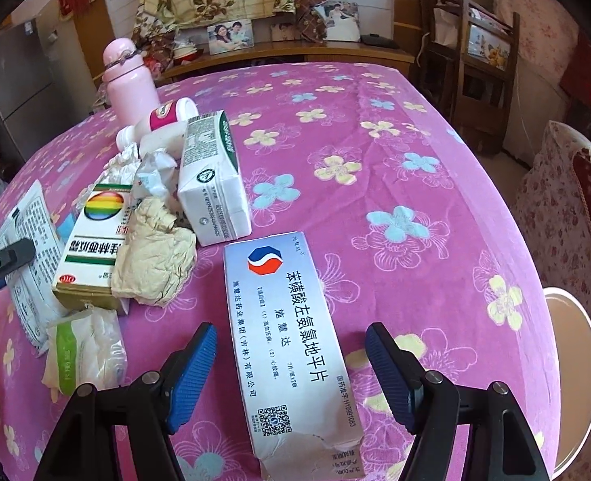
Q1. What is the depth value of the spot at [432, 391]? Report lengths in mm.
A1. 63mm.

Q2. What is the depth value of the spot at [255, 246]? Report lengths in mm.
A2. 134mm.

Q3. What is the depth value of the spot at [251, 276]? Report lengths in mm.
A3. 122mm.

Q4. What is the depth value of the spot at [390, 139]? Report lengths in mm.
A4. 237mm.

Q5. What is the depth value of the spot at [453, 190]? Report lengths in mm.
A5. 186mm.

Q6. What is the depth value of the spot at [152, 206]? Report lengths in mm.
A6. 126mm.

